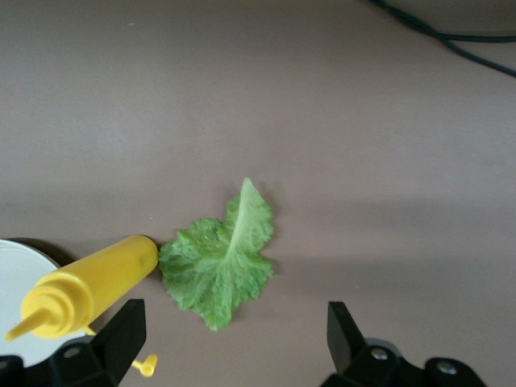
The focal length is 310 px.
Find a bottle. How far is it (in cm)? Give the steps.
Position in the image: (77, 292)
Endpoints: (68, 265), (93, 320)
Apparent size = sqrt((93 - 68)^2 + (320 - 265)^2) = 60 px
Real size: about 4.6 cm
Distance from the camera = focal length * real size / apparent size = 310 * 4.6 / 60 = 23.8 cm
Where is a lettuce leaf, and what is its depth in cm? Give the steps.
Position in the image: (214, 269)
Endpoints: (197, 221), (256, 297)
Apparent size = sqrt((256 - 197)^2 + (297 - 221)^2) = 96 px
Real size: about 11.0 cm
Distance from the camera = focal length * real size / apparent size = 310 * 11.0 / 96 = 35.5 cm
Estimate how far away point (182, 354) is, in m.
0.371
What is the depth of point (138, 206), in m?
0.355
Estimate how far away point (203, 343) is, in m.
0.368
